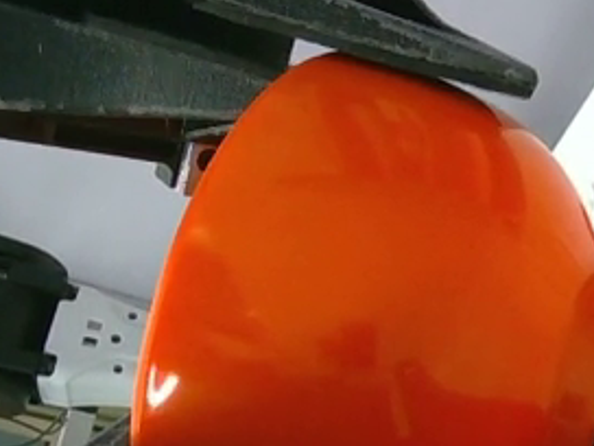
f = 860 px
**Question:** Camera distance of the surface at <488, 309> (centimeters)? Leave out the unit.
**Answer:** 12.0

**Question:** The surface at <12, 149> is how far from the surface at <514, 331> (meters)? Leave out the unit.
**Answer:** 0.755

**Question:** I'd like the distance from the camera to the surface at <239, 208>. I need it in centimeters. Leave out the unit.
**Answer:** 12.6

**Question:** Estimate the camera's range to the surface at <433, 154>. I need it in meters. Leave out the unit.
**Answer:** 0.132

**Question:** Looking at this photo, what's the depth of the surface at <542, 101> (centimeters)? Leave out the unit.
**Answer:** 77.7

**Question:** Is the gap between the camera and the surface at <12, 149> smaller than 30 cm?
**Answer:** Nope

